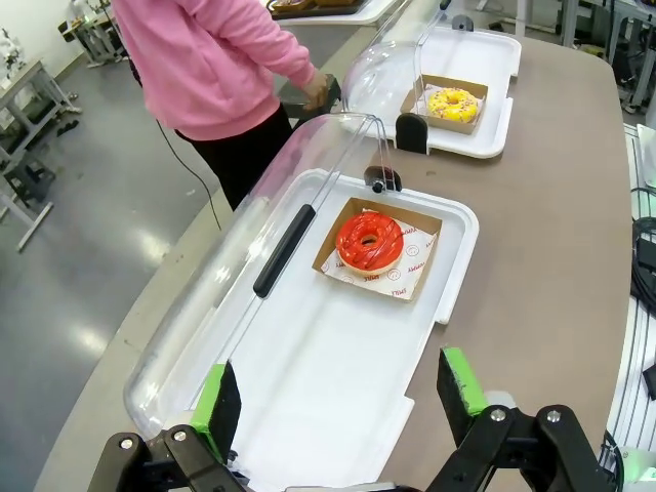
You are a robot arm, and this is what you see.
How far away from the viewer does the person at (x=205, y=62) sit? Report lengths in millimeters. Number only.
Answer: 620
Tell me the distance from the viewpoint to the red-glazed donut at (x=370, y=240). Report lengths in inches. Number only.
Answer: 20.7
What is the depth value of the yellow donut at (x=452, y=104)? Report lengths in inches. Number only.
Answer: 24.3
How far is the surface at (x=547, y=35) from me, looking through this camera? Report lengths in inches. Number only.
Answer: 85.8
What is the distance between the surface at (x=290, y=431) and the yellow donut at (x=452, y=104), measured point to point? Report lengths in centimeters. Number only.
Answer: 59.5
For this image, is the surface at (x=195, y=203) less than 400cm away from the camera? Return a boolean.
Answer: True
